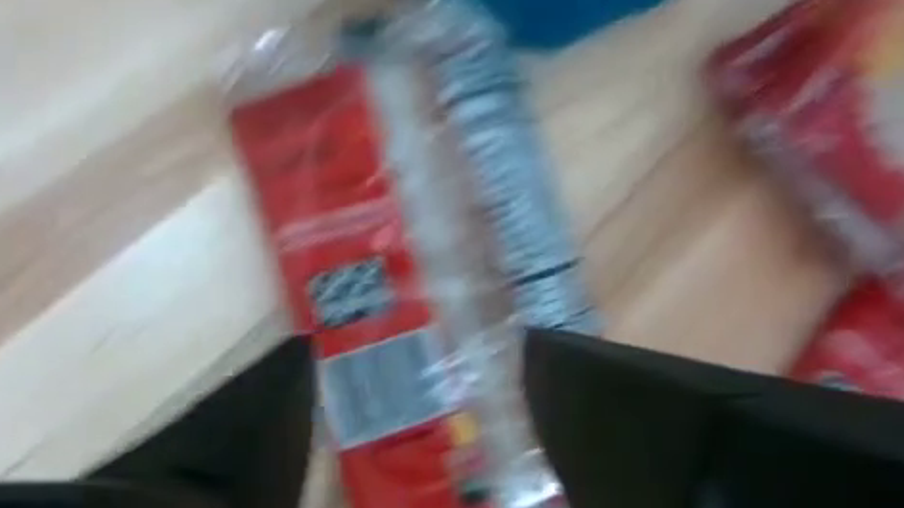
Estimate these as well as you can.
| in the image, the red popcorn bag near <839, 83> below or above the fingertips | Above. |
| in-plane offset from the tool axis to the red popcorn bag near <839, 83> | 17.6 cm right, 3.5 cm up. |
